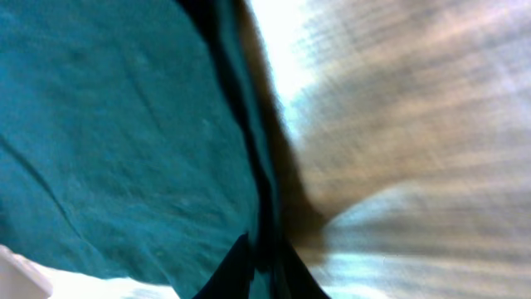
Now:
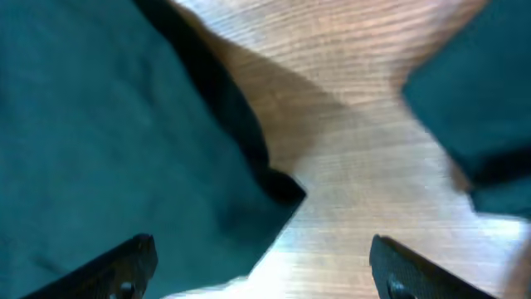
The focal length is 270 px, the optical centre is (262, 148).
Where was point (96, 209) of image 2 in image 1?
out of view
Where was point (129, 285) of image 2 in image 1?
on the gripper
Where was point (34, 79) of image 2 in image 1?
out of view
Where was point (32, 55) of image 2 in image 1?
out of view
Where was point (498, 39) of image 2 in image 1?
out of view
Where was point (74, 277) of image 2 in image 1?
on the gripper
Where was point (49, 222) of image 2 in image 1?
out of view
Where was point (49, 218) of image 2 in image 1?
out of view
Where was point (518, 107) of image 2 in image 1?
out of view
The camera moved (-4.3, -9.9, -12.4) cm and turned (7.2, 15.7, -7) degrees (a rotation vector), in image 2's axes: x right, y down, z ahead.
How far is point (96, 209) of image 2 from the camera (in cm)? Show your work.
In image 1: out of view, so can't triangulate
Estimated depth ≈ 20.9 cm
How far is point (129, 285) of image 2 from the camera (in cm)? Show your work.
In image 1: it moves with the camera, so can't triangulate
Estimated depth ≈ 8.0 cm
